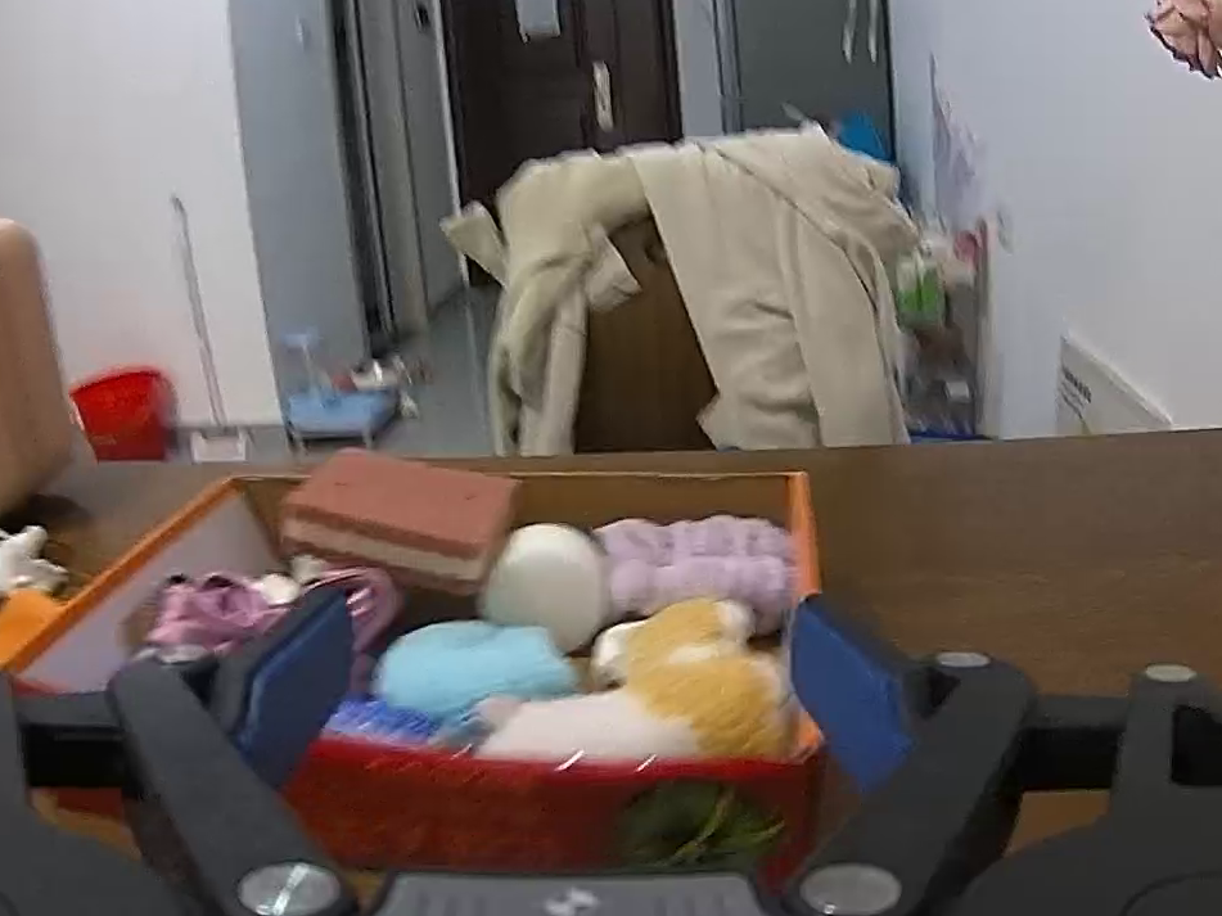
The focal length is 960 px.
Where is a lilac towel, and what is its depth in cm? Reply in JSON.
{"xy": [717, 556], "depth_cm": 45.4}
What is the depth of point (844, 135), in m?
2.675
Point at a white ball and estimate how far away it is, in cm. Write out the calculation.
Pixel: (546, 580)
Opposite edges: (497, 560), (610, 607)
Apparent span = √((610 - 497)² + (607 - 560)²) = 122 px
True span ≈ 5.8 cm
Depth = focal length · true span / apparent span = 960 · 5.8 / 122 = 45.6 cm
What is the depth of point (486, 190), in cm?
476.9
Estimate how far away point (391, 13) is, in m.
3.968
